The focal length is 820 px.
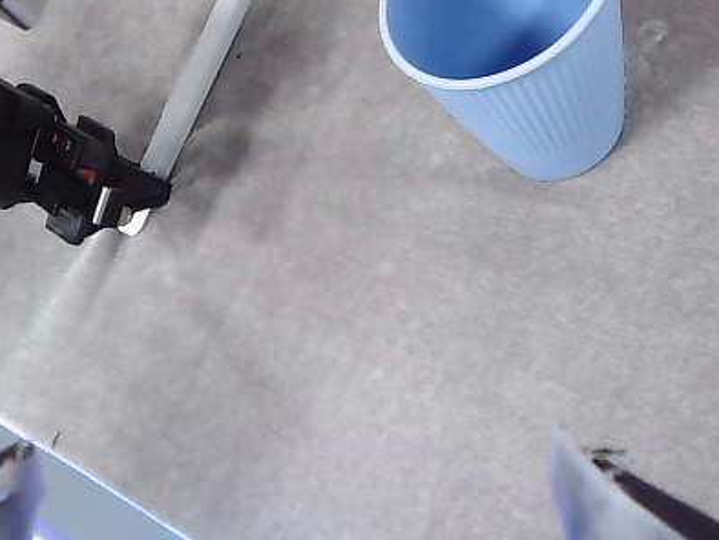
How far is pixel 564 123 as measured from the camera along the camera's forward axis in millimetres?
312

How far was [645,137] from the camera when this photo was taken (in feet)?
1.190

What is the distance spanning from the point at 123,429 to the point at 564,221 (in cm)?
24.9

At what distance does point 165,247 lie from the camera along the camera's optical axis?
45.9 centimetres

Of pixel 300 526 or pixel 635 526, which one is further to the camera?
pixel 300 526

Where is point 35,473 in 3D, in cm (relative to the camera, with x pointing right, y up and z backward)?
(-5.1, -3.2, -12.5)

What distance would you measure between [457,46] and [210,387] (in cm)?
20.4

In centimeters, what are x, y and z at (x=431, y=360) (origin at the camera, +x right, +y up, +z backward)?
(3.2, -4.1, -37.1)

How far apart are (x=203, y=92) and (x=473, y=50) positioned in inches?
7.31

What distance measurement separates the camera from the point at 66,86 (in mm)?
537

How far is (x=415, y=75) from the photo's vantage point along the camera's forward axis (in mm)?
283

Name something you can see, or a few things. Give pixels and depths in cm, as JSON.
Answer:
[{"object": "cup brush", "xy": [207, 61], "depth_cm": 47.7}, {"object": "table", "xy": [398, 343], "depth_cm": 38.0}]

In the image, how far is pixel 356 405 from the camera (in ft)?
1.243

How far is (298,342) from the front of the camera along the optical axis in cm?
40.4

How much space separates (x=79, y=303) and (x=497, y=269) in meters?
0.248

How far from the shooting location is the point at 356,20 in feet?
1.476

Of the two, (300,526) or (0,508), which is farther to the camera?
(300,526)

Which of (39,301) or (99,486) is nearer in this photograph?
(99,486)
